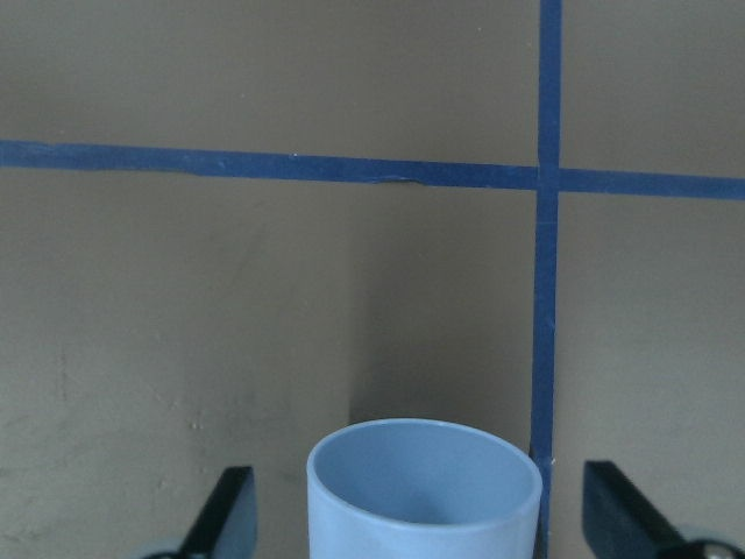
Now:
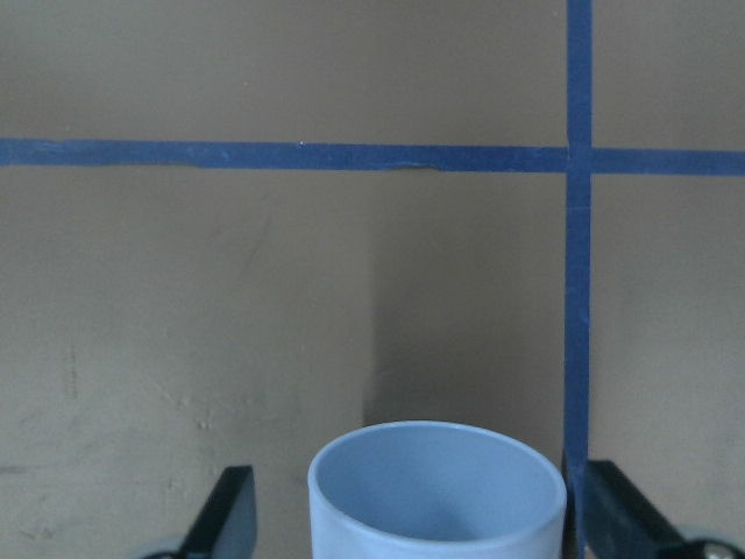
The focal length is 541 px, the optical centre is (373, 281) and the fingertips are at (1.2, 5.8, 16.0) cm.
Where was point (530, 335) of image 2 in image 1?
[502, 339]
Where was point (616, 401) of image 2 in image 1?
[577, 398]
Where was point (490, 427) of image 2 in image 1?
[470, 424]
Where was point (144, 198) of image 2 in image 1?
[140, 204]
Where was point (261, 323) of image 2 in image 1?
[253, 326]
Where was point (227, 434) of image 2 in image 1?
[218, 434]
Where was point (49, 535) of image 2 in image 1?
[34, 537]
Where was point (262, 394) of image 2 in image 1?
[253, 395]
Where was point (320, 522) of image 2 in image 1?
[322, 511]
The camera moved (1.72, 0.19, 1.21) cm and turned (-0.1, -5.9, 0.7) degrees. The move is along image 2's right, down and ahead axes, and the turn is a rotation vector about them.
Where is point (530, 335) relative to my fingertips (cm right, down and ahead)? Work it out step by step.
Match in image 1: (502, 339)
Lens distortion: small
Corrected for the turn = (502, 339) rotated by (0.1, 5.9, -0.7) degrees = (563, 338)
Shift in x = 563 - 530 = 33 px
Pixels from centre = 563 - 373 = 190 px
Depth = (focal length * move right - pixels from centre * move ahead) / shift = (541 * 1.72 - 190 * 1.21) / 33 = (930.52 - 229.9) / 33 = 700.62 / 33 = 21.2 cm
Right of the camera = (x - centre x) * depth / focal length = (530 - 373) * 21.2 / 541 = 6.2 cm
Down from the camera = (y - centre y) * depth / focal length = (335 - 281) * 21.2 / 541 = 2.1 cm
From the fingertips = (right, down, depth) - fingertips = (6.2, 2.1, 21.2) - (1.2, 5.8, 16.0) = (5.0, -3.7, 5.2) cm
Between the fingers? no
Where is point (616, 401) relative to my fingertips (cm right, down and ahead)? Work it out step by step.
Match in image 1: (577, 398)
Lens distortion: small
Corrected for the turn = (577, 398) rotated by (0.1, 5.9, -0.7) degrees = (645, 399)
Shift in x = 645 - 616 = 29 px
Pixels from centre = 645 - 373 = 272 px
Depth = (focal length * move right - pixels from centre * move ahead) / shift = (541 * 1.72 - 272 * 1.21) / 29 = (930.52 - 329.12) / 29 = 601.4 / 29 = 20.7 cm
Right of the camera = (x - centre x) * depth / focal length = (616 - 373) * 20.7 / 541 = 9.3 cm
Down from the camera = (y - centre y) * depth / focal length = (401 - 281) * 20.7 / 541 = 4.6 cm
From the fingertips = (right, down, depth) - fingertips = (9.3, 4.6, 20.7) - (1.2, 5.8, 16.0) = (8.1, -1.2, 4.7) cm
Between the fingers? no
